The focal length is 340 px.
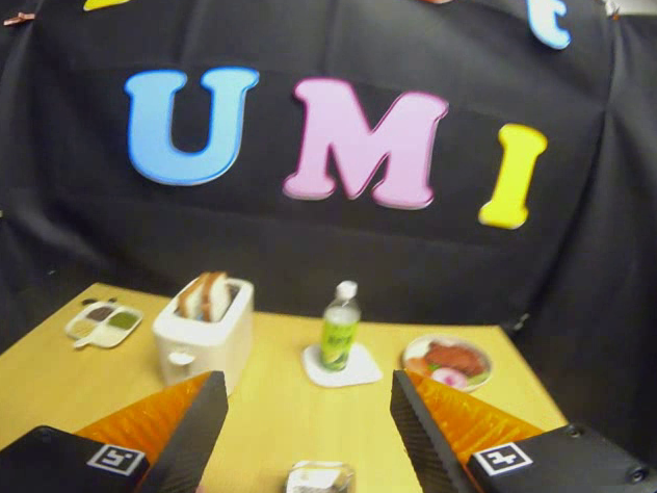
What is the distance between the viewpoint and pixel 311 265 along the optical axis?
2.828 feet

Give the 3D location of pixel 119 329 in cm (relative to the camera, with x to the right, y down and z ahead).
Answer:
(-47.9, 22.1, 65.8)

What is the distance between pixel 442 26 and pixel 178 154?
757 millimetres

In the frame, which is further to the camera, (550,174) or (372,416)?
(550,174)

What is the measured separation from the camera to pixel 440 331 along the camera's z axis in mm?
833

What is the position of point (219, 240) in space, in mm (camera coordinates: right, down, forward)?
(-277, -16, 842)

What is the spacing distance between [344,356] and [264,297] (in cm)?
35.3

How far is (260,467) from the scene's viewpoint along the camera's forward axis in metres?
0.385

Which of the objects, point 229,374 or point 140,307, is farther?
point 140,307

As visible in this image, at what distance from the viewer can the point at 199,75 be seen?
2.258 feet

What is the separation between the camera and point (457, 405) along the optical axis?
107mm

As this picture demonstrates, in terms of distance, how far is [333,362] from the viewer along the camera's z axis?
0.620m

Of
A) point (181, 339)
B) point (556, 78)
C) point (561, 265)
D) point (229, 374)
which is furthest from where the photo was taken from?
point (561, 265)

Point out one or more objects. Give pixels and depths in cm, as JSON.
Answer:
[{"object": "white toaster", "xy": [203, 335], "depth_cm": 46.9}, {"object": "wooden table", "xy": [267, 437], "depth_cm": 45.2}, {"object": "green-labelled bottle", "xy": [339, 329], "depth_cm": 59.1}, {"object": "small divided dish", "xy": [105, 323], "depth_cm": 66.2}]

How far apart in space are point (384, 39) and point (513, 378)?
0.917 meters

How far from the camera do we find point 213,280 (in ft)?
1.880

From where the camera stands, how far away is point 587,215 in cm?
75.3

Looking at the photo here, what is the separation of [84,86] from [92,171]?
29.4 centimetres
